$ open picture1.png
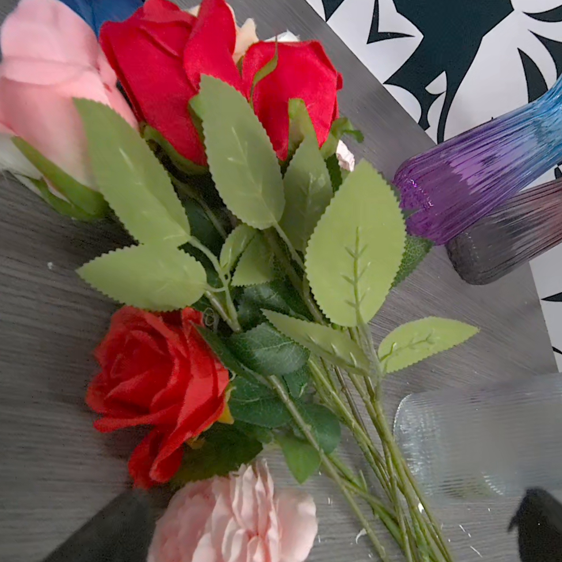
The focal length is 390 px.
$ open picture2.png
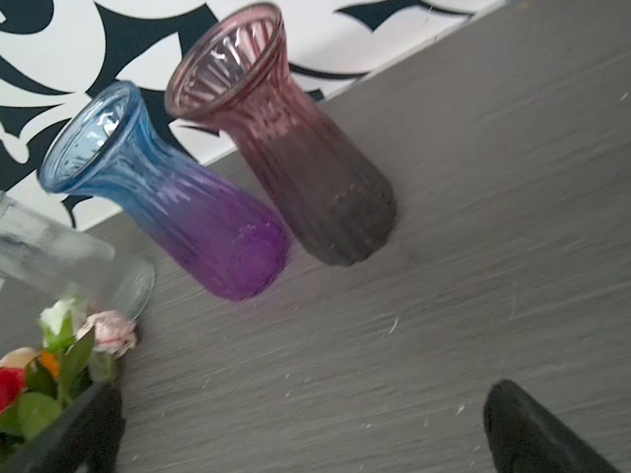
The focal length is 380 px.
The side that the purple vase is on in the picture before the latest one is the right.
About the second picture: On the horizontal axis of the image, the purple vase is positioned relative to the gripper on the left.
